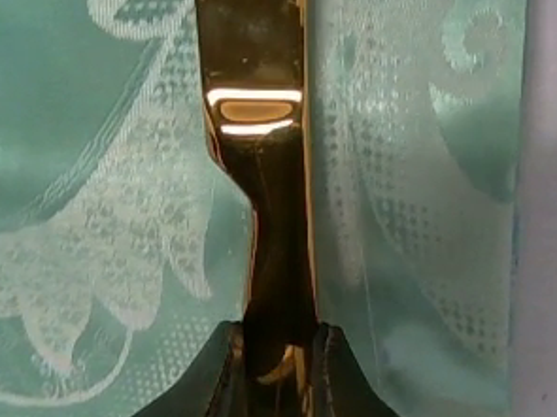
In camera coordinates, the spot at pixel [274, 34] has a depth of 12.6 cm.
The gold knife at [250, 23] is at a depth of 12.6 cm.
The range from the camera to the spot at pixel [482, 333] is 14.5 cm.
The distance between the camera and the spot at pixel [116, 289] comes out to 16.7 cm.
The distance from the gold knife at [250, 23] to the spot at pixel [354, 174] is 3.2 cm.
